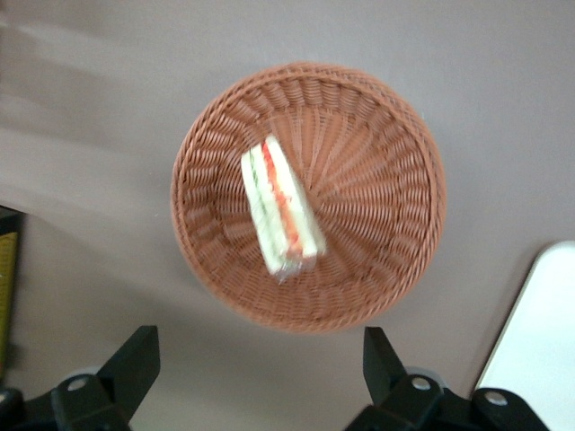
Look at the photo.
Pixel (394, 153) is 0.020 m above the table.
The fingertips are 0.273 m off the table.
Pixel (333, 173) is 0.017 m above the table.
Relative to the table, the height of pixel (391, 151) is 0.019 m.
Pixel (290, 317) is 0.047 m above the table.
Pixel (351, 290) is 0.028 m above the table.
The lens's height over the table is 0.419 m.
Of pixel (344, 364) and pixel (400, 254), pixel (400, 254) is higher.
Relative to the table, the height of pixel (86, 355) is 0.000 m.
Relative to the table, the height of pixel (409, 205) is 0.026 m.
